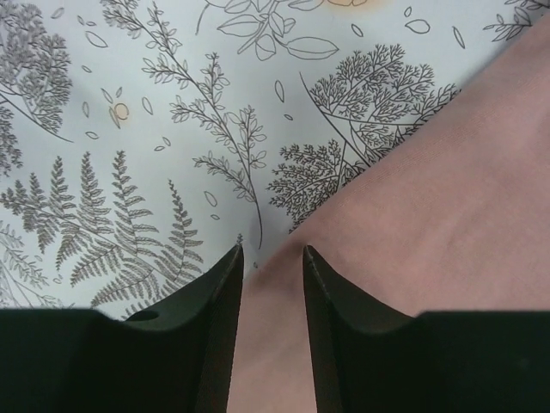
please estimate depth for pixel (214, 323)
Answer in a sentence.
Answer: Pixel (214, 323) has a depth from the camera of 8.5 cm.
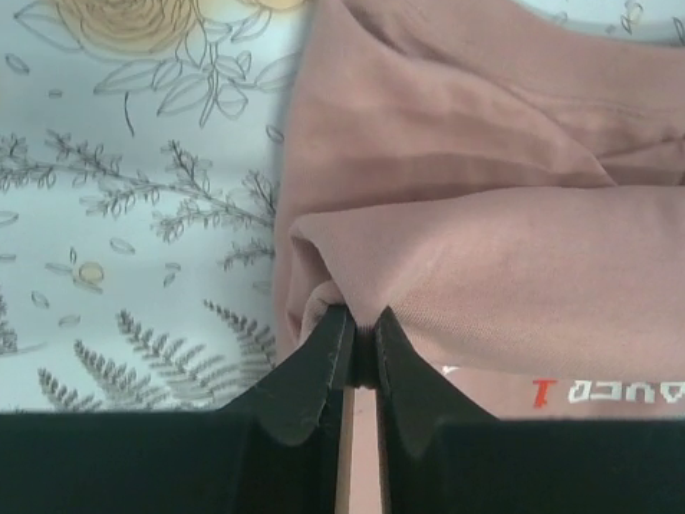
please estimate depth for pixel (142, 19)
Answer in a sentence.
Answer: Pixel (142, 19) has a depth from the camera of 15.1 cm.
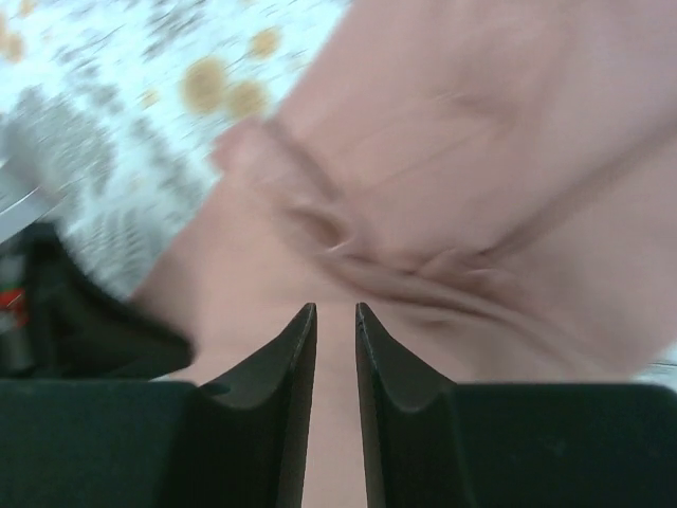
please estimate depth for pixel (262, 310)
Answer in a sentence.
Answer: Pixel (262, 310) has a depth from the camera of 26.1 cm.
